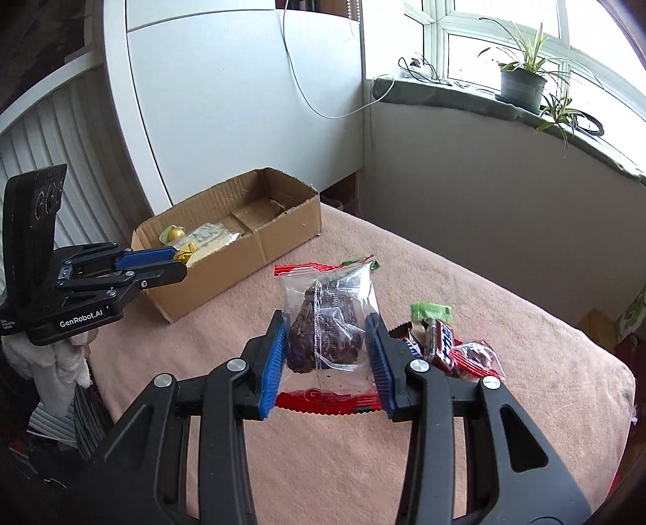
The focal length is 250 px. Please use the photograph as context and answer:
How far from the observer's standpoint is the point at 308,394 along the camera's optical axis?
0.09 m

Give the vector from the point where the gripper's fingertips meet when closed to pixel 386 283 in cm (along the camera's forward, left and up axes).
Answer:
(15.7, -7.2, 0.4)

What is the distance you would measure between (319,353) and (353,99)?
745mm

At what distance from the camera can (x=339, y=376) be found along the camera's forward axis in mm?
94

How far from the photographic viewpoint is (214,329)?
24.9 centimetres

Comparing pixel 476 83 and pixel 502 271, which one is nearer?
pixel 502 271

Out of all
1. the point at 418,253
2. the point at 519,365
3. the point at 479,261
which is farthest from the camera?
the point at 479,261

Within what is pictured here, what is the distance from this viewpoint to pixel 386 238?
342 mm

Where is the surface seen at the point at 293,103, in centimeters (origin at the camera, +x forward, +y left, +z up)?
(49.5, 7.2, 35.1)

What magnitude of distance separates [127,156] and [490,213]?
84.7 cm

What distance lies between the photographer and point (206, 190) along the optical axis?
1.216 ft

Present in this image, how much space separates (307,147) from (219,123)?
0.26 metres

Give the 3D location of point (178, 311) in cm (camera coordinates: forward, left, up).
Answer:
(25.2, 17.3, -6.6)

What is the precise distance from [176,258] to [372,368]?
0.576 feet

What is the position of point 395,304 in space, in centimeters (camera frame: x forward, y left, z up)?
(26.3, -7.8, -5.4)

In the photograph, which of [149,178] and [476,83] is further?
[476,83]

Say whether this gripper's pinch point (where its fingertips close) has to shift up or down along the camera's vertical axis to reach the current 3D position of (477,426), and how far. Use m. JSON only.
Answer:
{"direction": "down", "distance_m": 0.017}

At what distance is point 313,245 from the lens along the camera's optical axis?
0.34 metres

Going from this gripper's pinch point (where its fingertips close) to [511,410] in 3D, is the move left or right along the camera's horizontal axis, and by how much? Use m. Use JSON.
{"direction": "right", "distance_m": 0.056}

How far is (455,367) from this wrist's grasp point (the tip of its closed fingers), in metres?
0.12

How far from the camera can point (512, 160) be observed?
0.46 metres

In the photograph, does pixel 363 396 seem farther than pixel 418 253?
No

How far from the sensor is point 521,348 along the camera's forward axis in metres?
0.20

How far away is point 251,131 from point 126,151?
258mm

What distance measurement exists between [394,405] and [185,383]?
7.0cm

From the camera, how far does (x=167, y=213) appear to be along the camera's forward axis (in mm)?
338

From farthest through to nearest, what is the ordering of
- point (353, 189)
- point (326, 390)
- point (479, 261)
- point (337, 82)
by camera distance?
point (353, 189)
point (479, 261)
point (337, 82)
point (326, 390)
